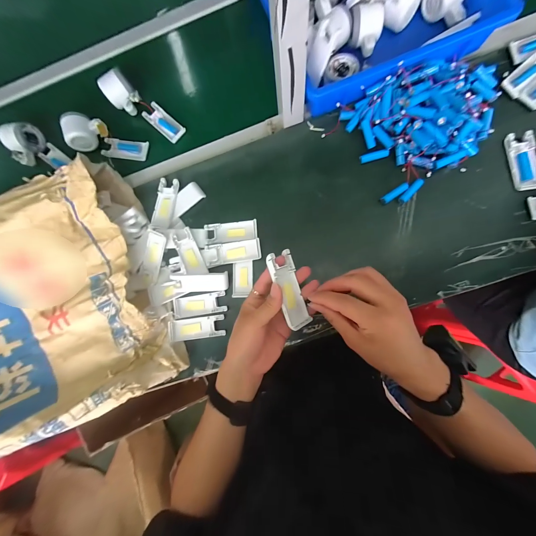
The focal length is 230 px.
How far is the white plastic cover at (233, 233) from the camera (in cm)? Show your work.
Endpoints: (206, 235), (257, 229)
Physical size ≈ 9.8 cm
Size in pixels = √((257 - 206)² + (235 - 229)²) = 51 px
Depth = focal length · physical size / size in pixels = 230 · 9.8 / 51 = 44.2 cm
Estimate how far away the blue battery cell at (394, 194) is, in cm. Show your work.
Endpoints: (381, 202), (408, 184)
Physical size ≈ 6.0 cm
Size in pixels = √((408 - 381)² + (202 - 184)²) = 32 px
Depth = focal length · physical size / size in pixels = 230 · 6.0 / 32 = 43.1 cm
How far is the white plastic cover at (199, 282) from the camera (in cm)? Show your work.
Endpoints: (171, 279), (228, 276)
Physical size ≈ 10.8 cm
Size in pixels = √((228 - 171)² + (279 - 276)²) = 57 px
Depth = focal length · physical size / size in pixels = 230 · 10.8 / 57 = 43.6 cm
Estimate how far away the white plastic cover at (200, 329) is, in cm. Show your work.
Endpoints: (168, 326), (223, 319)
Physical size ≈ 10.6 cm
Size in pixels = √((223 - 168)² + (326 - 319)²) = 55 px
Depth = focal length · physical size / size in pixels = 230 · 10.6 / 55 = 44.3 cm
